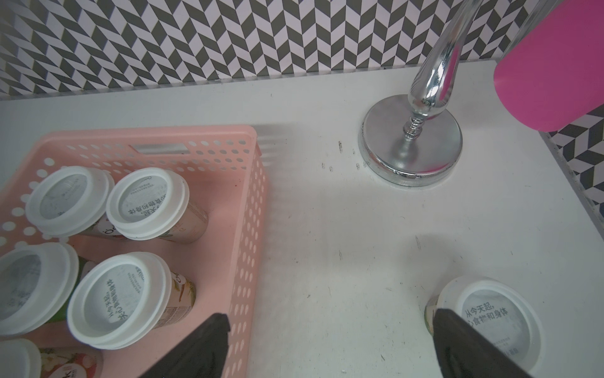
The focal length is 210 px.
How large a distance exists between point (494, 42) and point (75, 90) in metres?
0.800

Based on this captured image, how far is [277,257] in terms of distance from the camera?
0.260 meters

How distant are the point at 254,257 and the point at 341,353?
0.131 metres

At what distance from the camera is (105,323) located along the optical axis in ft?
0.571

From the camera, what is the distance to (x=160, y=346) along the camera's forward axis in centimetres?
22.4

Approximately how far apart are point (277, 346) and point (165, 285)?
4.89 inches

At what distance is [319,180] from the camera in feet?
1.006

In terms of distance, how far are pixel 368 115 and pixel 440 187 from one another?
14.5 centimetres

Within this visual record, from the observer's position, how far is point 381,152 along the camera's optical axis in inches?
11.81

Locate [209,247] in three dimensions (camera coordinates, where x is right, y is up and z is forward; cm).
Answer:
(-13.5, -5.9, 26.5)

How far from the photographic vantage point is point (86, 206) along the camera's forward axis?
21.0 centimetres

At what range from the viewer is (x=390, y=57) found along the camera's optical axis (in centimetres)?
39.6

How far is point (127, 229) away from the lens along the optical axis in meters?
0.203

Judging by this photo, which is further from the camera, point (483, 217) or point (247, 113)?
point (247, 113)

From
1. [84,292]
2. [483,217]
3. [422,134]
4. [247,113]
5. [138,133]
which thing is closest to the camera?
[84,292]

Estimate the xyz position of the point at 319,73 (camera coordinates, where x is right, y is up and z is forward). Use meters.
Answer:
(0.006, 0.225, 0.412)

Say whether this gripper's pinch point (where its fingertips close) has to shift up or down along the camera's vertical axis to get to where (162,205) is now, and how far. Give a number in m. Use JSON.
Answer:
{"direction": "up", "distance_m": 0.043}

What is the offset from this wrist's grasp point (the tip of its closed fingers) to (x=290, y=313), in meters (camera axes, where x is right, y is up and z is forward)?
(-0.029, -0.070, 0.140)

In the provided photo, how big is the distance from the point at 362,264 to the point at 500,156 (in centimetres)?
26.6

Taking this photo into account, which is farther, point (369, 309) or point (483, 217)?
point (483, 217)

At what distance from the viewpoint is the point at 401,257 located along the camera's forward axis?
260 mm

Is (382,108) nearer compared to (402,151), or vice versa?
(402,151)

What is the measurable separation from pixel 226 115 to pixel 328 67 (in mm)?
208

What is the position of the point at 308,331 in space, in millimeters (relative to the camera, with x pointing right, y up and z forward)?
(-9, -135, 229)

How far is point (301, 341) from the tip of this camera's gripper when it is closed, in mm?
160

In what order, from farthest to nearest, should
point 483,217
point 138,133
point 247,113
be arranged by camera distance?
point 247,113, point 483,217, point 138,133

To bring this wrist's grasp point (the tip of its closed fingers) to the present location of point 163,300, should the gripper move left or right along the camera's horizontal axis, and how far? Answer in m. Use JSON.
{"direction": "left", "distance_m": 0.133}
